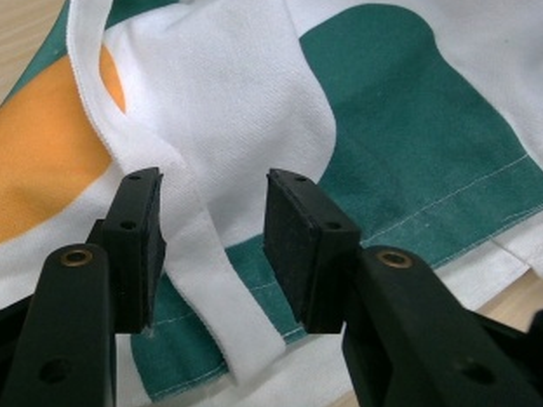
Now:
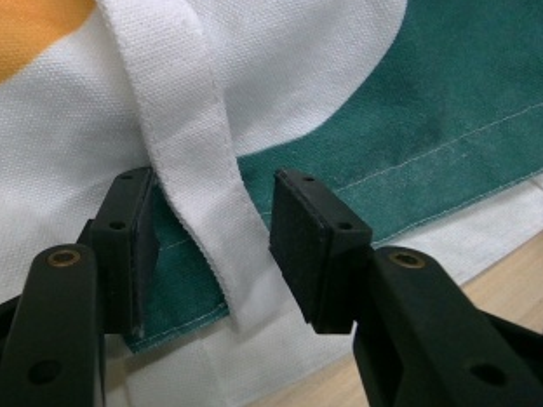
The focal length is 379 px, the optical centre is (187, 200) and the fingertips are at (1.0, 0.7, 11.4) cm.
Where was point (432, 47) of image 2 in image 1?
[379, 144]
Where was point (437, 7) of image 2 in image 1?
[376, 116]
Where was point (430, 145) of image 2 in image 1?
[394, 219]
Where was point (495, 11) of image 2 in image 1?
[429, 109]
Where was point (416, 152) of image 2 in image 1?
[381, 227]
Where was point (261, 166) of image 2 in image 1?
[249, 252]
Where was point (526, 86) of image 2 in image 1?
[468, 163]
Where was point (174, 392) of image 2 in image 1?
out of view
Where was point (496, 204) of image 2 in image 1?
[466, 265]
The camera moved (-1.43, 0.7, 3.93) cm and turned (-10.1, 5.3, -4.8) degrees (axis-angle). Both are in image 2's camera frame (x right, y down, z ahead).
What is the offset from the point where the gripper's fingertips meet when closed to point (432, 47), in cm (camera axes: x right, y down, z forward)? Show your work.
Same point in image 1: (379, 144)
Lens distortion: small
With the camera's turn undone = (379, 144) rotated by (10.1, -5.3, 4.8) degrees = (350, 92)
Parallax in x = 350 - 432 = -82 px
Pixels from centre = 350 - 187 = 163 px
Depth = (focal length * move right - pixels from centre * move ahead) / parallax = (379 * (-1.43) - 163 * 3.93) / (-82) = (-541.97 - 640.59) / (-82) = -1182.56 / (-82) = 14.4 cm
Right of the camera = (x - centre x) * depth / focal length = (432 - 187) * 14.4 / 379 = 9.3 cm
Down from the camera = (y - centre y) * depth / focal length = (47 - 200) * 14.4 / 379 = -5.8 cm
Offset = (right, down, depth) - fingertips = (9.3, -5.8, 14.4) - (1.0, 0.7, 11.4) = (8.3, -6.5, 3.0) cm
Would the fingertips close on that exact spot? no
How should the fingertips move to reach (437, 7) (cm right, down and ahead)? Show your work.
Same point in image 1: (376, 116)
Lens distortion: small
With the camera's turn undone = (376, 116) rotated by (10.1, -5.3, 4.8) degrees = (352, 63)
Parallax in x = 352 - 437 = -85 px
Pixels from centre = 352 - 187 = 165 px
Depth = (focal length * move right - pixels from centre * move ahead) / parallax = (379 * (-1.43) - 165 * 3.93) / (-85) = (-541.97 - 648.45) / (-85) = -1190.42 / (-85) = 14.0 cm
Right of the camera: about 9.4 cm
Down from the camera: about -7.2 cm
Offset = (right, down, depth) - fingertips = (9.4, -7.2, 14.0) - (1.0, 0.7, 11.4) = (8.4, -7.9, 2.6) cm
Would the fingertips close on that exact spot? no
